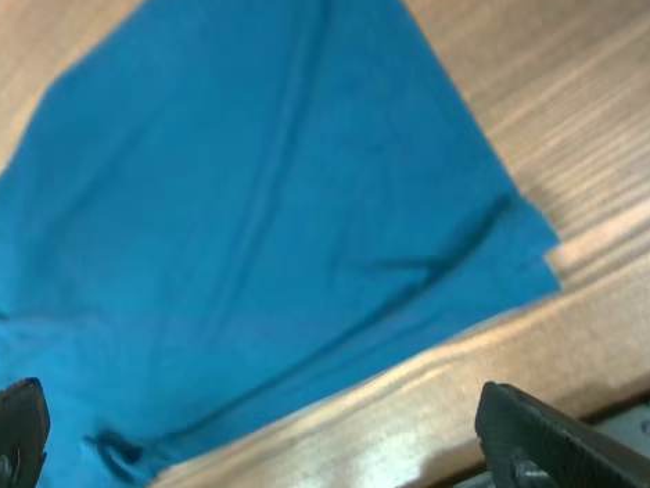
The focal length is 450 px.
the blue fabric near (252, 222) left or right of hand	Left
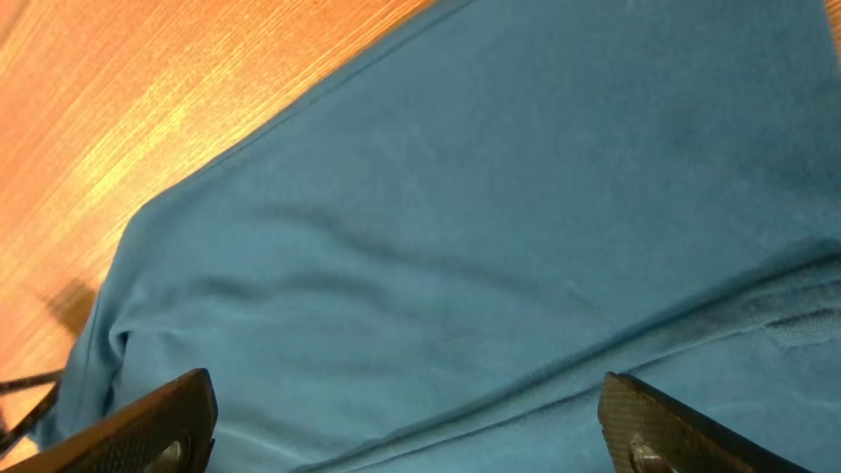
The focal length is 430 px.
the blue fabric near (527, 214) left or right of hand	Right
